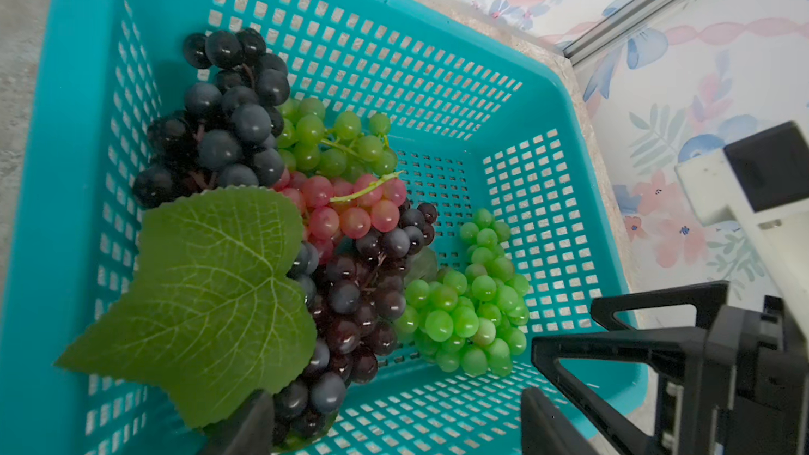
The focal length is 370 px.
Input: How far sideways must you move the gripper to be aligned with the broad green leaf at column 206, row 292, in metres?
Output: 0.063 to the left
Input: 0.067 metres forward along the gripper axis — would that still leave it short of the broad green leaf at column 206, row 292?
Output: no
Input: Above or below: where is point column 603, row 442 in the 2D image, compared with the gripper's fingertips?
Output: below
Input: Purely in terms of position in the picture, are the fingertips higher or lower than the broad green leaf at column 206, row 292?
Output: lower
